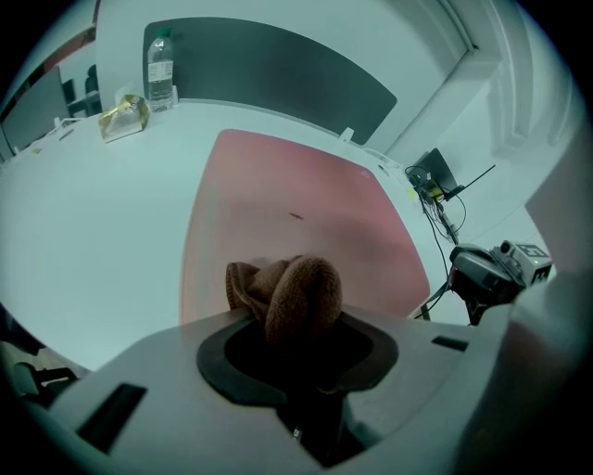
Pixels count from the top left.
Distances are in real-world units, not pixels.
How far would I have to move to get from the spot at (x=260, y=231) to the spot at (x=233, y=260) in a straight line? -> 4.5 centimetres
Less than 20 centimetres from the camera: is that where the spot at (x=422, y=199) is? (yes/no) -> No
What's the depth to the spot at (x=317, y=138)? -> 36.8 centimetres
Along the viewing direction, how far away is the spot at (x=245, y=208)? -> 16.1 centimetres
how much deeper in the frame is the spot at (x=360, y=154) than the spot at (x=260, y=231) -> 31.8 centimetres
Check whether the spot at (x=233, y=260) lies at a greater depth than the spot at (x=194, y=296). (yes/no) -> Yes
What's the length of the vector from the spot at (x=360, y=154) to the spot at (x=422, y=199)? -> 32.0 centimetres
